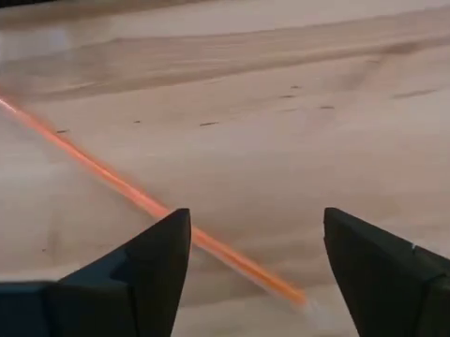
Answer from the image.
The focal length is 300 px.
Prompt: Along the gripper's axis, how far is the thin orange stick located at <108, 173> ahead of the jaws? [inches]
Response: 2 inches

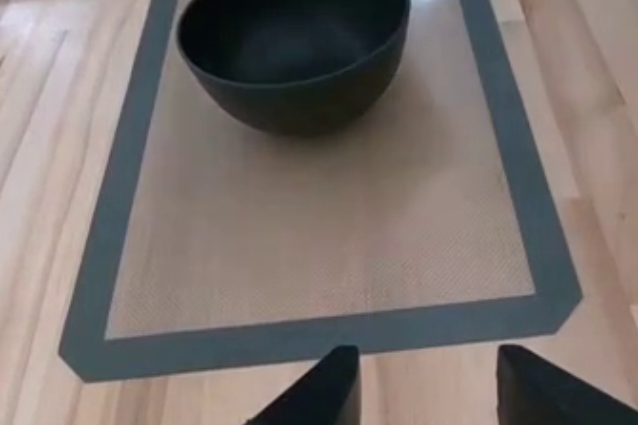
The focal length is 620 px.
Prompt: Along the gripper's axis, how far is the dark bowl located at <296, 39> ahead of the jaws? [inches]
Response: 15 inches

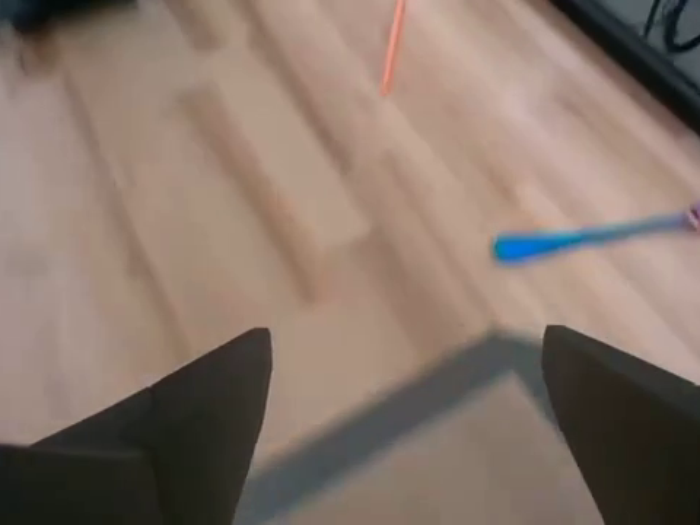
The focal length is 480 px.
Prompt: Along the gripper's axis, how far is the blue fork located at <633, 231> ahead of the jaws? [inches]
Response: 8 inches

